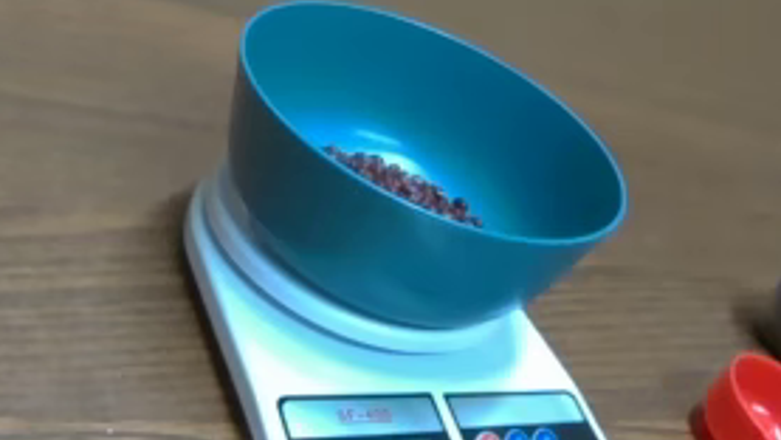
Question: Verify: width of the blue bowl > 7 cm?
Answer: Yes

